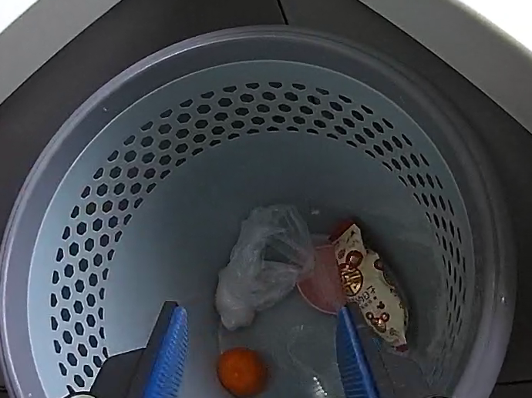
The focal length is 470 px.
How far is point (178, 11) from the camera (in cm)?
27.4
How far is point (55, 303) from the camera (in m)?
0.268
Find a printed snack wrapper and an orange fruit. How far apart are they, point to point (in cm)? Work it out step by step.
Printed snack wrapper: at (374, 286), depth ≈ 39.1 cm
Orange fruit: at (240, 372), depth ≈ 42.2 cm
Gap across the image ≈ 14.3 cm
Depth gap = 42.2 - 39.1 = 3.1 cm
Total distance = √(gap across the image² + depth gap²) = √(14.3² + 3.1²) = 14.6 cm
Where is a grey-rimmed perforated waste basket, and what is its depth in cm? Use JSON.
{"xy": [482, 178], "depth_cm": 18.1}
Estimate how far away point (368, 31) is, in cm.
23.6
